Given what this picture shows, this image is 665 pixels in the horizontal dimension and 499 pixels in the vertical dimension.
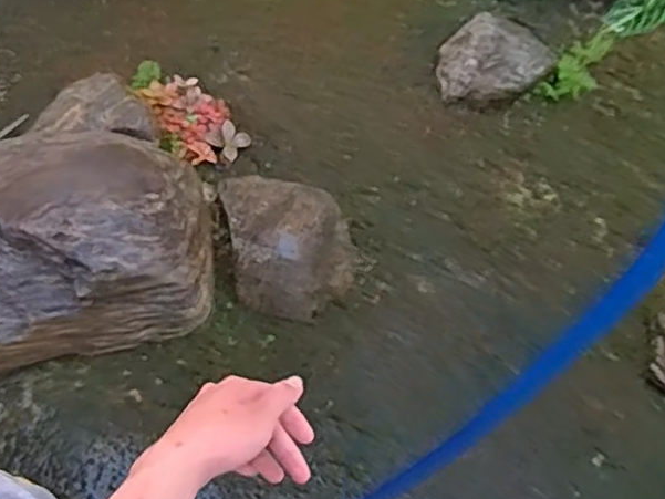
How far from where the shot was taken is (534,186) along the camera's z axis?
4.736 feet

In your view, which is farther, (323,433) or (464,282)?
(464,282)

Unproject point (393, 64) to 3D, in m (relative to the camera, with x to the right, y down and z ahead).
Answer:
(0.106, -0.357, 1.518)

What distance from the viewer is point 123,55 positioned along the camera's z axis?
143.8cm

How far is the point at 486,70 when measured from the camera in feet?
4.820

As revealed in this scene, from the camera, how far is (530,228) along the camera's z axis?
1.355 metres

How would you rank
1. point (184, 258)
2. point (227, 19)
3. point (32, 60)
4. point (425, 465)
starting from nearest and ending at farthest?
point (425, 465) → point (184, 258) → point (32, 60) → point (227, 19)

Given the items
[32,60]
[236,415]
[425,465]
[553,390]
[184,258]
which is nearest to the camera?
[236,415]

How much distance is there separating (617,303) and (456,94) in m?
1.003

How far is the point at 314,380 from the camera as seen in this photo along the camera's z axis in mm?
1192

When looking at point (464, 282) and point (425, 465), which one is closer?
point (425, 465)

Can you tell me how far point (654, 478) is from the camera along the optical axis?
4.015 feet

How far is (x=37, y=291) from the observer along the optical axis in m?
1.036

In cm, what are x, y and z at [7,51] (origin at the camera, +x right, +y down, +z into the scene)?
(-63.7, -39.4, 137.5)

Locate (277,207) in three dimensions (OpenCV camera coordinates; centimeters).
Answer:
(-9.7, -7.0, 125.5)

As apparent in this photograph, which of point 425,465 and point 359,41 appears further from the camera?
point 359,41

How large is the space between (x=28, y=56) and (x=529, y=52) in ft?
3.120

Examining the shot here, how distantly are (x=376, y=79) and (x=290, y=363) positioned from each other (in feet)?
2.023

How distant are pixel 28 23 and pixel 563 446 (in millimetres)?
1239

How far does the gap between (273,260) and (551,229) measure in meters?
0.523

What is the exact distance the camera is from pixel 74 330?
1.067 m

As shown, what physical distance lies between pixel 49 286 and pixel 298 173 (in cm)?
52.4

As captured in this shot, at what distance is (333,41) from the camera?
1526mm
